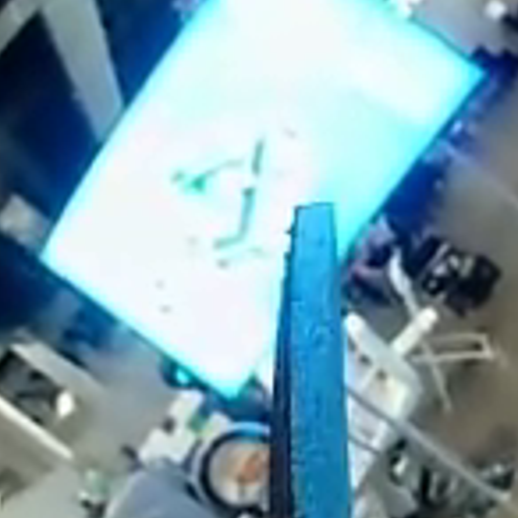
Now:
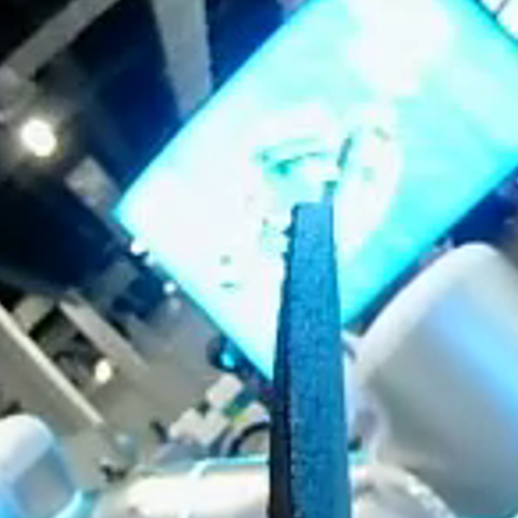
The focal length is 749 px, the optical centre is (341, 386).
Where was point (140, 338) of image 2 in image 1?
[95, 365]
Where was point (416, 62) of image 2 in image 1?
[314, 52]
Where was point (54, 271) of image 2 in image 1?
[0, 314]
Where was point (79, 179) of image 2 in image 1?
[8, 219]
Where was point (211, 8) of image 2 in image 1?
[108, 27]
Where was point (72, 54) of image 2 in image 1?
out of view
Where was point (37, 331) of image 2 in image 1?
out of view
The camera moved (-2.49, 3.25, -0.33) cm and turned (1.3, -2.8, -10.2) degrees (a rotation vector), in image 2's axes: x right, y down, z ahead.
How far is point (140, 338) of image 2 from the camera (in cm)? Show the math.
In image 1: (95, 365)
Lens distortion: too large to triangulate
Depth by eye ≈ 676.9 cm
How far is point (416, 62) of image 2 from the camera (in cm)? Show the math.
In image 1: (314, 52)
Lens distortion: too large to triangulate
Depth by eye ≈ 162.2 cm
